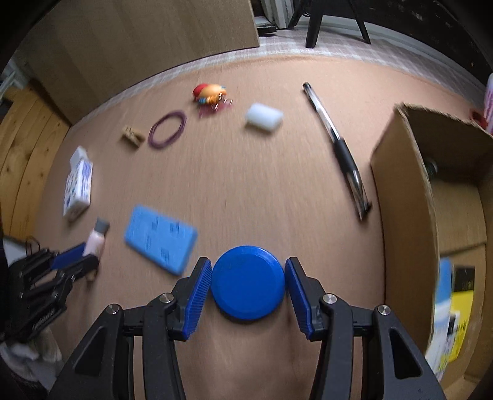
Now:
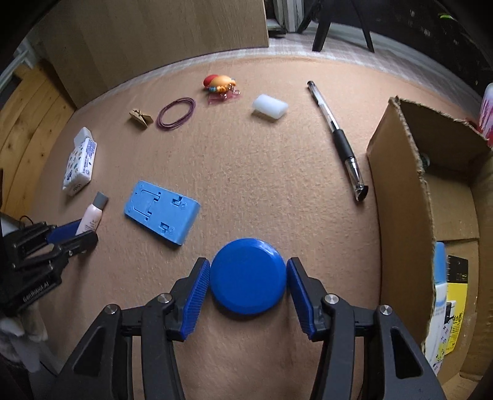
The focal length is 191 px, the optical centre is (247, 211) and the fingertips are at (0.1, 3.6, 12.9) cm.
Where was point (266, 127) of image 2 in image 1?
[261, 140]
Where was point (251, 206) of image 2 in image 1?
[249, 229]
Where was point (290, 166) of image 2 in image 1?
[288, 183]
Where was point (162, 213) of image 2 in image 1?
[161, 240]
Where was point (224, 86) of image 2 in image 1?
[214, 96]
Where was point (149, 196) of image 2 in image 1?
[147, 222]
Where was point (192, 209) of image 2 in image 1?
[190, 237]
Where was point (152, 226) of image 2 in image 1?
[153, 252]
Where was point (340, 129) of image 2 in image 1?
[341, 138]
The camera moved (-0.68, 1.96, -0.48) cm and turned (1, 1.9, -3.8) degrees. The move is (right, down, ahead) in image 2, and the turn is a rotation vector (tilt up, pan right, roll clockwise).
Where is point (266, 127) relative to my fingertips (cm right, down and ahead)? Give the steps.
In image 1: (261, 140)
Lens distortion: too large to triangulate
Depth by eye ≈ 16.6 cm
Right of the camera ≈ 1.8 cm
Down from the camera ≈ -7.9 cm
Offset = (right, down, depth) - fingertips = (1.8, -7.9, 16.6) - (0.1, 3.6, 12.9) = (1.7, -11.5, 3.7) cm
Is that point where the fingertips would close? no
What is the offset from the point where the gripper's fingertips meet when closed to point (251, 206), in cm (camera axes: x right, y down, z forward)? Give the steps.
In image 1: (249, 229)
Lens distortion: small
Without the rotation = (249, 229) rotated by (-1, -1.9, 3.8) degrees = (241, 232)
Parallax in y = 232 - 206 = 26 px
Pixels from centre = 232 - 211 = 21 px
Depth = (focal length * move down - pixels from centre * move ahead) / parallax = (191 * 1.96 - 21 * (-0.48)) / 26 = (374.36 - (-10.08)) / 26 = 384.44 / 26 = 14.8 cm
Right of the camera = (x - centre x) * depth / focal length = (251 - 247) * 14.8 / 191 = 0.3 cm
Down from the camera = (y - centre y) * depth / focal length = (206 - 211) * 14.8 / 191 = -0.4 cm
Offset = (right, down, depth) - fingertips = (0.3, -0.4, 14.8) - (0.1, 3.6, 12.9) = (0.2, -4.0, 1.9) cm
Is that point where the fingertips would close? no
